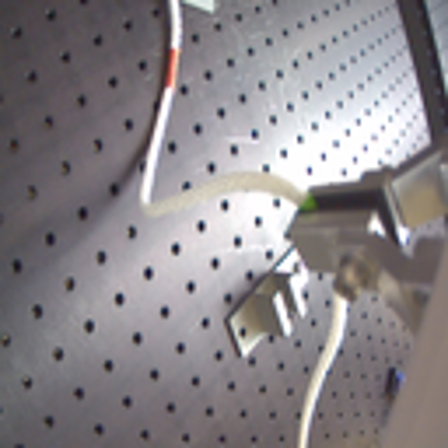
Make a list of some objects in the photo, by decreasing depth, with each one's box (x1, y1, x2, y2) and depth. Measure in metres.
small blue part: [385, 368, 406, 399]; 0.428 m
metal bracket: [228, 248, 308, 357]; 0.283 m

